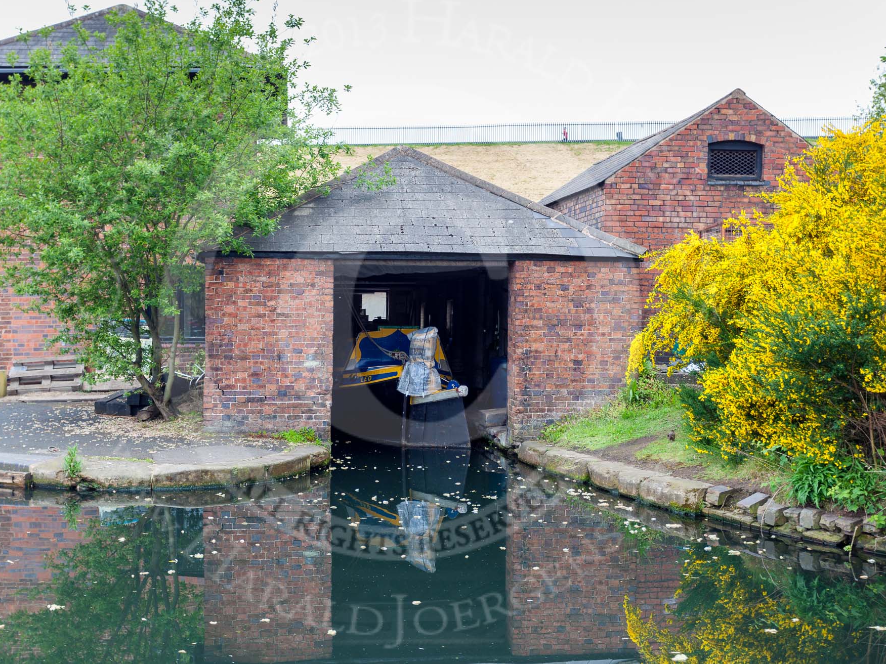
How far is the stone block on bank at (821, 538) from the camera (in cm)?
677.7
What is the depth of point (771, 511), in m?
7.17
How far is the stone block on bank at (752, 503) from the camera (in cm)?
746.9
